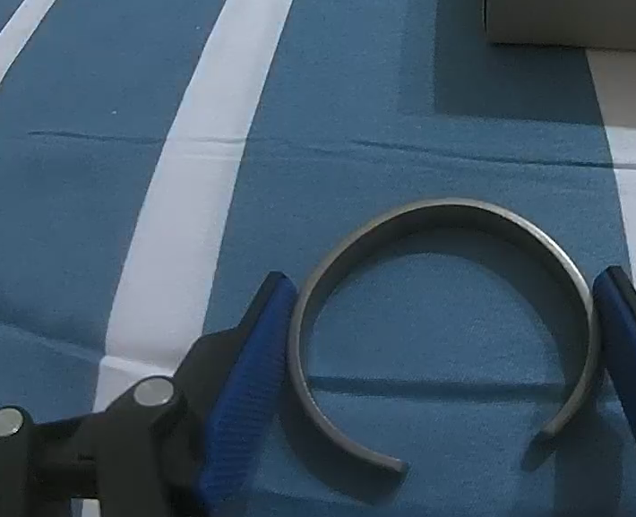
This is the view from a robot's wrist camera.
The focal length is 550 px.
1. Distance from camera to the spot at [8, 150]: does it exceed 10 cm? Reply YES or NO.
YES
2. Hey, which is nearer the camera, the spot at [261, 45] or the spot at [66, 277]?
The closer one is the spot at [66, 277].
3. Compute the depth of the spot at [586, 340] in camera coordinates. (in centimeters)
I'd say 11.1 cm.
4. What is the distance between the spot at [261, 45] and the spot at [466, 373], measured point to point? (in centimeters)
Around 12.6 cm.
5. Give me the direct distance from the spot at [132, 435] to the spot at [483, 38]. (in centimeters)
Close to 15.0 cm.
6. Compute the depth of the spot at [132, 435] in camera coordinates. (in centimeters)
That's 7.6 cm.
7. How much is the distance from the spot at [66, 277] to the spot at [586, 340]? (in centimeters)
Straight line: 13.8 cm.
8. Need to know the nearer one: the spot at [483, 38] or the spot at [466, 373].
Should be the spot at [466, 373].
